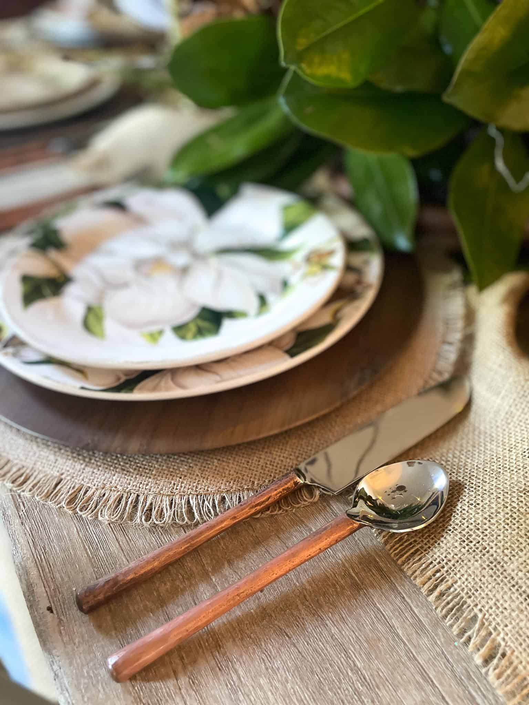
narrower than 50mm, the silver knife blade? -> yes
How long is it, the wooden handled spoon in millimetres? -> 182mm
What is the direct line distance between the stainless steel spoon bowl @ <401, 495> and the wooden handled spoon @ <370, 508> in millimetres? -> 16mm
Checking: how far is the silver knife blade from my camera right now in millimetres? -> 409mm
